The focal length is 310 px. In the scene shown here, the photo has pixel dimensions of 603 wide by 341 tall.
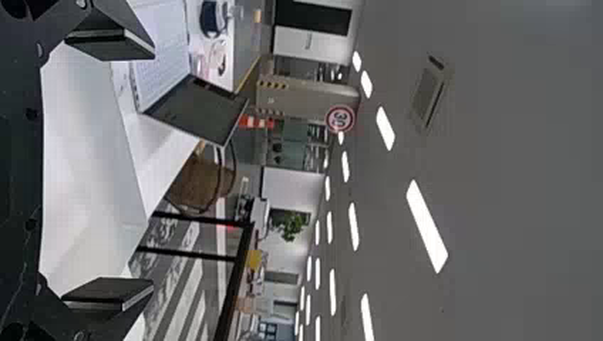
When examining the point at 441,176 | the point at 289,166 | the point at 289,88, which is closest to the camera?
the point at 441,176

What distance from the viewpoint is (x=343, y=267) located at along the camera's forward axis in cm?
694.8

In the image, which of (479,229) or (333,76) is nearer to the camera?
(479,229)

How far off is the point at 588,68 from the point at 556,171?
2.013 feet

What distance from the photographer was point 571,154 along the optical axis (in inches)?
71.05

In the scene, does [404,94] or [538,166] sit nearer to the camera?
[538,166]

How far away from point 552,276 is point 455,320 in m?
1.102

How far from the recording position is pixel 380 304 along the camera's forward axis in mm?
4552

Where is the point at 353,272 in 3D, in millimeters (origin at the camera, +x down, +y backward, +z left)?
(2067, -6169, -1034)

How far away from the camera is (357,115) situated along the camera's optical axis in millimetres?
7762

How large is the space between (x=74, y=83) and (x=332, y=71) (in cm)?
977.6

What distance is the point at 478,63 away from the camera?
2838 mm

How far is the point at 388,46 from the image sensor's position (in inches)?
231.65

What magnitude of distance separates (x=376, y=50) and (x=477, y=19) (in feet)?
13.377

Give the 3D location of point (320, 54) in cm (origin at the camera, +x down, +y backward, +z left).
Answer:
(-348.1, -930.3, -56.9)

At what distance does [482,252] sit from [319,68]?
318.75 inches

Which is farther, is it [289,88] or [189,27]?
[289,88]

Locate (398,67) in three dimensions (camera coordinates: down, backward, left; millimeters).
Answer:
(-1706, -5123, -1619)

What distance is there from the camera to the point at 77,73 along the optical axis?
0.312m

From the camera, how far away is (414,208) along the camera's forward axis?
149.24 inches

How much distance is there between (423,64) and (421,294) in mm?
2899

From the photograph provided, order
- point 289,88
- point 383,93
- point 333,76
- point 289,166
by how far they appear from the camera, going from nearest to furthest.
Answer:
point 383,93 < point 289,88 < point 333,76 < point 289,166

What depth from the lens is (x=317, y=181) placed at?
11389 mm
